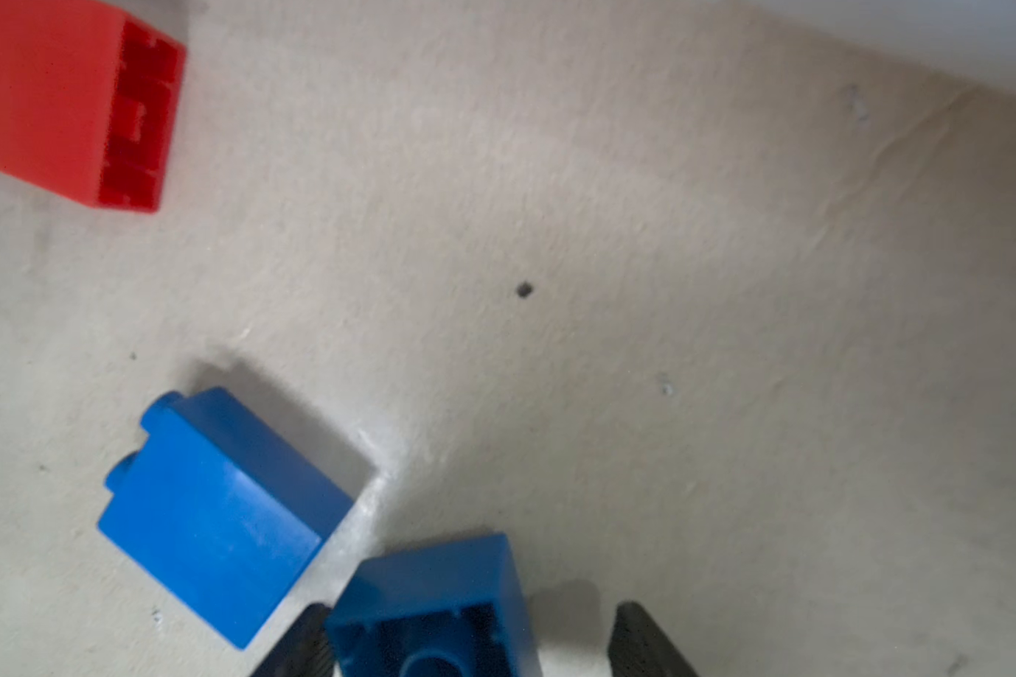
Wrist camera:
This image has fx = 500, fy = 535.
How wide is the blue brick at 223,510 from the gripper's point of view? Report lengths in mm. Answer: 38 mm
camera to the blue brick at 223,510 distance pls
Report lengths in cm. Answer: 9.6 cm
